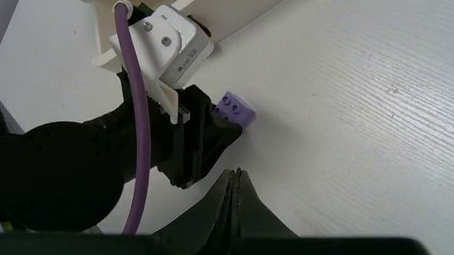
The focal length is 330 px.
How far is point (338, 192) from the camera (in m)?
0.31
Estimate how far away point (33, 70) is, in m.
0.62
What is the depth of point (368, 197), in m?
0.29
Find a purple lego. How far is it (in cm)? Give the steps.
Pixel: (231, 109)
Opposite edges: (220, 100), (249, 122)
Size in the image = sqrt((249 - 220)**2 + (122 - 100)**2) = 36 px
Actual size ~ 4.0 cm
Distance = focal length * actual size / size in the image = 330 * 4.0 / 36 = 36.7 cm
